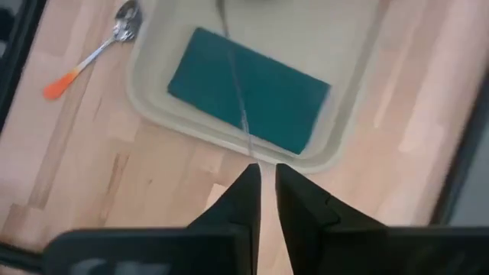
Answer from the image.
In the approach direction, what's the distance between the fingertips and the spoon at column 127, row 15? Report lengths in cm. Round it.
31 centimeters
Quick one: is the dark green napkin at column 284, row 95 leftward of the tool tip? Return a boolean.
false
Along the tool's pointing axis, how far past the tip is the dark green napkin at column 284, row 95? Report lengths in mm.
298 millimeters
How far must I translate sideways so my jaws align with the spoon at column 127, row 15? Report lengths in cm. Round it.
left by 18 centimeters
